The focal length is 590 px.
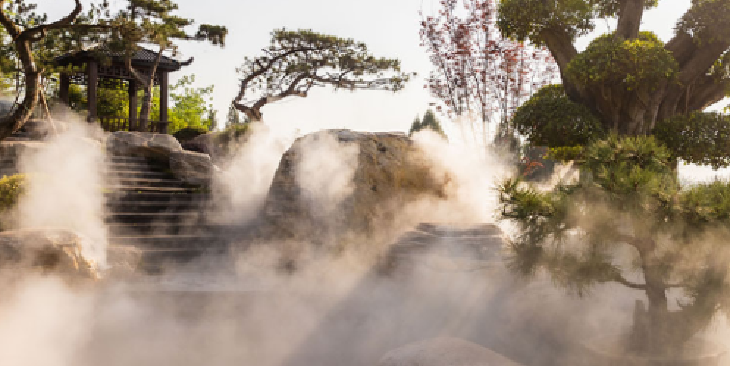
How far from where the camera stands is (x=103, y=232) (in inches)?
294

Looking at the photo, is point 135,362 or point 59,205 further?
point 59,205

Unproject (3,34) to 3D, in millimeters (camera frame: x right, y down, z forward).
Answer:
(-12048, -4975, 20070)

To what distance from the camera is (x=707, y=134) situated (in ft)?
22.2

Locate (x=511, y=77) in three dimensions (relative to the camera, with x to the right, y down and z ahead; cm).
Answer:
(271, -195, 1061)

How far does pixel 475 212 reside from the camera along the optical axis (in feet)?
22.7

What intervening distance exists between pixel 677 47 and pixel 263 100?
591 inches

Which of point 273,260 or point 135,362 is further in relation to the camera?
point 273,260

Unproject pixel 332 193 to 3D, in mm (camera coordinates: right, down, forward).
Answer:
(-366, 116, 6804)

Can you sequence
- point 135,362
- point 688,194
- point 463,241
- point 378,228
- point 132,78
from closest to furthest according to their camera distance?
point 688,194 < point 135,362 < point 463,241 < point 378,228 < point 132,78

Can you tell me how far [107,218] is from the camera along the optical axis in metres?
8.02

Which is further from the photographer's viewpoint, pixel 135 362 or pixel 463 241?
pixel 463 241

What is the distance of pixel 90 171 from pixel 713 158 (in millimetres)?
9267

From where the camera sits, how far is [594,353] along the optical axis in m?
3.58

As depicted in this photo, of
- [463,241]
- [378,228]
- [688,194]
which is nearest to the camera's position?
[688,194]

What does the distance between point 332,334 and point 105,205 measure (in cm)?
502

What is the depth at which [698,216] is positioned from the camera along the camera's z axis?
10.8 ft

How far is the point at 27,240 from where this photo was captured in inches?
233

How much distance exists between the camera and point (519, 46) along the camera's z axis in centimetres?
1049

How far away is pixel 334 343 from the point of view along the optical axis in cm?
465

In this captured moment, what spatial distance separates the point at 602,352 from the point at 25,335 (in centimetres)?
405

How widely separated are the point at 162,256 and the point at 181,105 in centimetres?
2816

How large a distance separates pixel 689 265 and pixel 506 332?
1541mm
